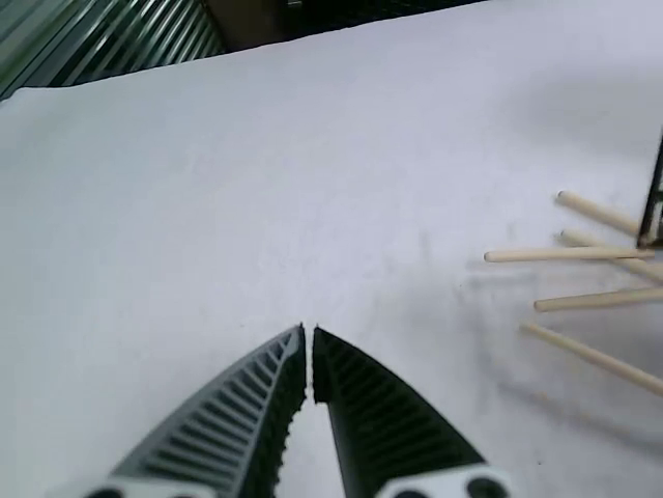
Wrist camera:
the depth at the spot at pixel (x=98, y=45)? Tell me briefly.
Depth: 67.7 centimetres.
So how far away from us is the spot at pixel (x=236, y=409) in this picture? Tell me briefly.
Close to 9.8 centimetres.
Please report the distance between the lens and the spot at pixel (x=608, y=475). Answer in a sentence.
I'd say 16.7 centimetres.
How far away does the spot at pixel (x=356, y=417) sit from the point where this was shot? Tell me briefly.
About 9.8 centimetres.
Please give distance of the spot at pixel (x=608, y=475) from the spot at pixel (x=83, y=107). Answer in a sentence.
I'd say 47.6 centimetres.
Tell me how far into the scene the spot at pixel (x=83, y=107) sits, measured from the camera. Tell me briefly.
Depth: 44.4 centimetres.
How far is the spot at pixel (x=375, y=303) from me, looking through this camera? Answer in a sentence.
I'd say 23.0 centimetres.
